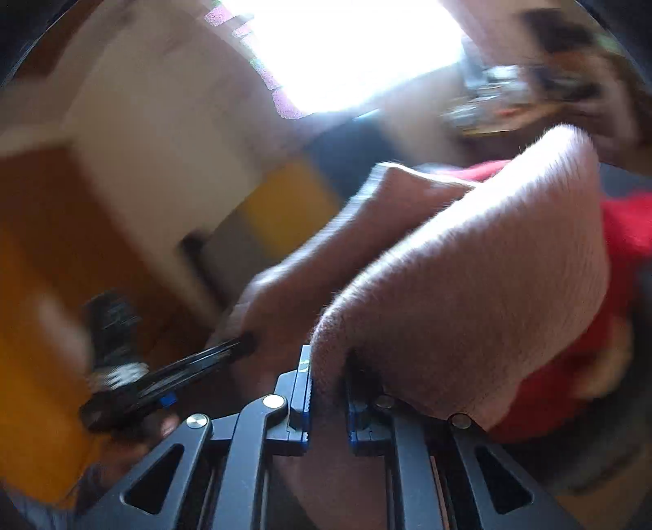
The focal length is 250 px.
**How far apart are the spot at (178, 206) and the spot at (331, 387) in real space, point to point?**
1.52 m

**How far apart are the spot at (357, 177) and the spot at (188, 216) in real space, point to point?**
0.96 m

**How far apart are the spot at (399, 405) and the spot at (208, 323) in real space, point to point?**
1.87 m

